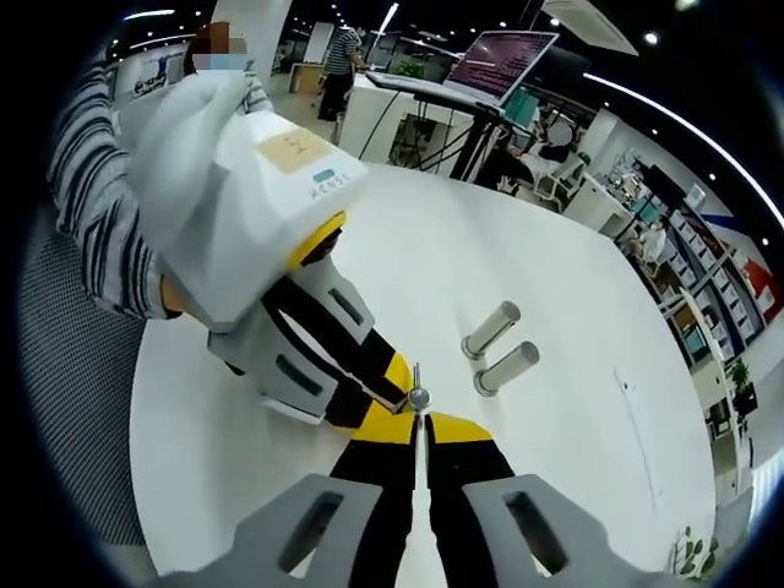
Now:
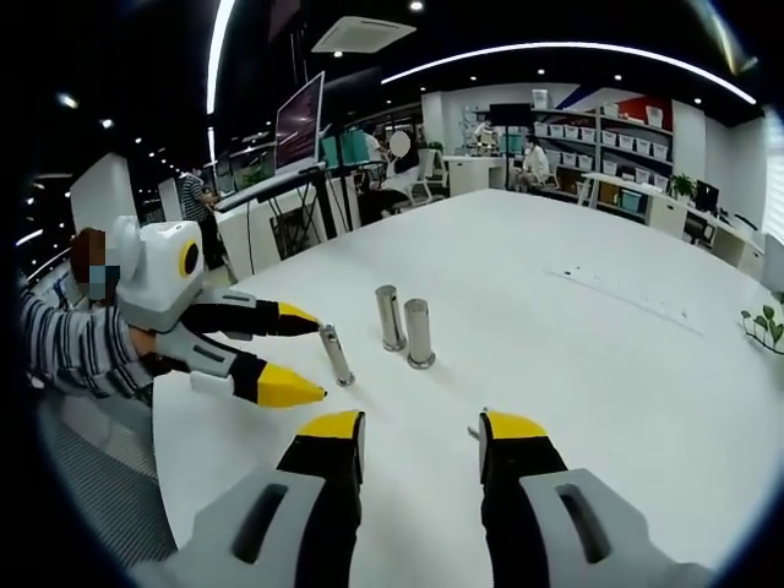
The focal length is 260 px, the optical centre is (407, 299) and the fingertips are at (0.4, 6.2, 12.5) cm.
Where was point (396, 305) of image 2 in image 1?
[507, 329]
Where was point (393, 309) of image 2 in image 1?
[502, 330]
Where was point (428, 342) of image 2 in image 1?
[505, 381]
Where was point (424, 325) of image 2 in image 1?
[518, 370]
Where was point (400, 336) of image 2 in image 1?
[483, 350]
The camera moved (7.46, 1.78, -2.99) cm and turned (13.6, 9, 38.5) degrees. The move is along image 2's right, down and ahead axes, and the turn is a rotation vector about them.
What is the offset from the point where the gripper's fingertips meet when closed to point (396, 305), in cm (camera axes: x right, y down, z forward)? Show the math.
Match in image 1: (507, 329)
Lens distortion: small
Without the rotation = (507, 329) rotated by (-13.6, -9, -38.5) degrees = (484, 331)
Shift in x = 484 - 396 = 88 px
Pixels from centre = 484 - 407 = 77 px
Depth = (focal length × move right - pixels from centre × move ahead) / shift = (260 × 7.46 - 77 × (-2.99)) / 88 = (1939.6 - (-230.23)) / 88 = 2169.83 / 88 = 24.7 cm
Right of the camera = (x - centre x) × depth / focal length = (396 - 407) × 24.7 / 260 = -1.0 cm
Down from the camera = (y - centre y) × depth / focal length = (305 - 299) × 24.7 / 260 = 0.6 cm
Offset = (right, down, depth) - fingertips = (-1.0, 0.6, 24.7) - (0.4, 6.2, 12.5) = (-1.4, -5.6, 12.2) cm
If I closed now, would that point be between the fingertips? no
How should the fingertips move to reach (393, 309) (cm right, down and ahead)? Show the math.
Match in image 1: (502, 330)
Lens distortion: small
Without the rotation = (502, 330) rotated by (-13.6, -9, -38.5) degrees = (481, 335)
Shift in x = 481 - 393 = 88 px
Pixels from centre = 481 - 407 = 74 px
Depth = (focal length × move right - pixels from centre × move ahead) / shift = (260 × 7.46 - 74 × (-2.99)) / 88 = (1939.6 - (-221.26)) / 88 = 2160.86 / 88 = 24.6 cm
Right of the camera = (x - centre x) × depth / focal length = (393 - 407) × 24.6 / 260 = -1.3 cm
Down from the camera = (y - centre y) × depth / focal length = (309 - 299) × 24.6 / 260 = 0.9 cm
Offset = (right, down, depth) - fingertips = (-1.3, 0.9, 24.6) - (0.4, 6.2, 12.5) = (-1.7, -5.3, 12.1) cm
If I closed now, would that point be between the fingertips? no
